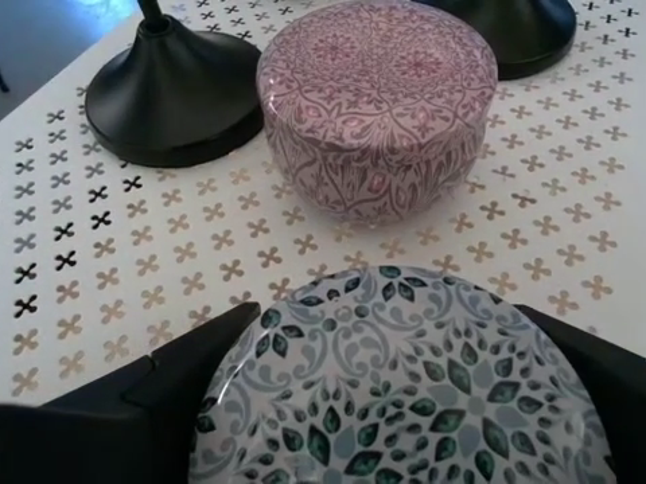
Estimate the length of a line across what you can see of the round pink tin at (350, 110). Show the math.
Physical size ~ 5.4 cm
Endpoints: (264, 110), (487, 110)
Size in pixels = 487 - 264 = 223 px
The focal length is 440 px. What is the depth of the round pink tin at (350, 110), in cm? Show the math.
Depth = focal length * physical size / size in pixels = 440 * 5.4 / 223 = 10.7 cm
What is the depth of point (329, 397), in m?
0.07
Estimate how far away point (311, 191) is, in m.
0.12
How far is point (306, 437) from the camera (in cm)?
6.3
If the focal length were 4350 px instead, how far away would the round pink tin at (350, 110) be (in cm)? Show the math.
Depth = focal length * physical size / size in pixels = 4350 * 5.4 / 223 = 105.3 cm
